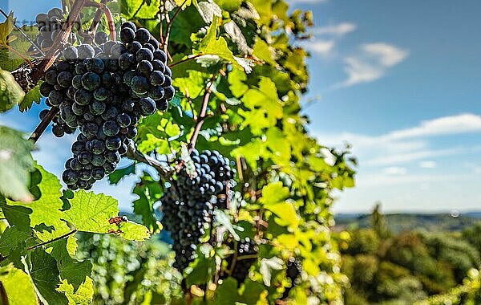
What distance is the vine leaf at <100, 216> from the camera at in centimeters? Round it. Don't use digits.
seventy-four centimetres

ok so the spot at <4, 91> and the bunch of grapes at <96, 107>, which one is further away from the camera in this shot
the bunch of grapes at <96, 107>

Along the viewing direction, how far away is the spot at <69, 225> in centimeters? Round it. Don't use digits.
seventy-six centimetres

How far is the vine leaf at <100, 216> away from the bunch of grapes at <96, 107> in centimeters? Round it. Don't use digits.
eleven centimetres

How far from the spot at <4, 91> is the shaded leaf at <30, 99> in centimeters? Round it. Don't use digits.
eighteen centimetres

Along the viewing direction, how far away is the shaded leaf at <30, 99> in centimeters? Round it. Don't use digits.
eighty centimetres

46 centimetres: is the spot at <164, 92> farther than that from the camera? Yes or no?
yes

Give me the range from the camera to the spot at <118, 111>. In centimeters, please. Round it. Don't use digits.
seventy-four centimetres

